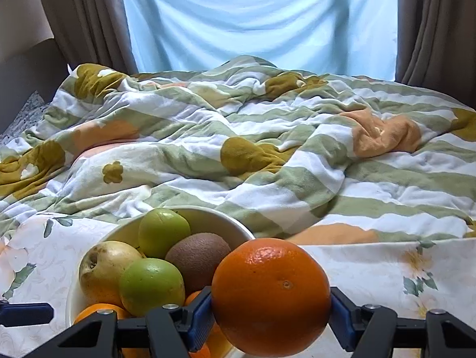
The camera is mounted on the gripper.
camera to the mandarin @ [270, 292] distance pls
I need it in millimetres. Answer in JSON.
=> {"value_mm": 113}
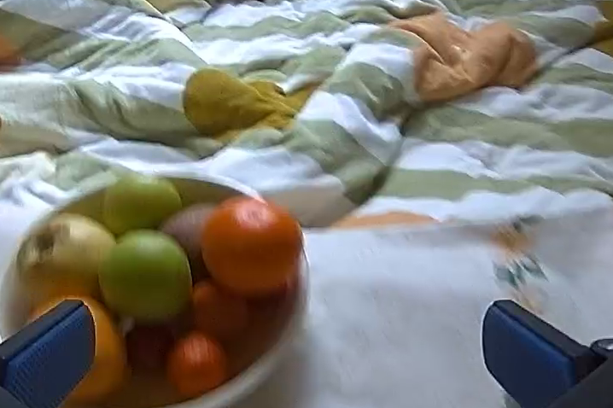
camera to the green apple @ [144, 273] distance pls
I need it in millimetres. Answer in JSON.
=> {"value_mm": 334}
